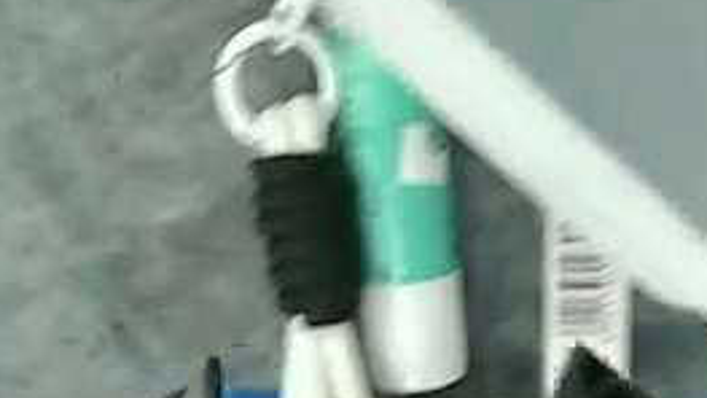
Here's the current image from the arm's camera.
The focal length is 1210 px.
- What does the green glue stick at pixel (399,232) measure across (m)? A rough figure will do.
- Roughly 0.02 metres.
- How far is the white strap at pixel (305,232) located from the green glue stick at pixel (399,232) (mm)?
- Roughly 19 millimetres.
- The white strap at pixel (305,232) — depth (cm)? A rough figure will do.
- Roughly 22 centimetres.
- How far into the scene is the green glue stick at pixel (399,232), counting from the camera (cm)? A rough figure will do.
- Roughly 23 centimetres.
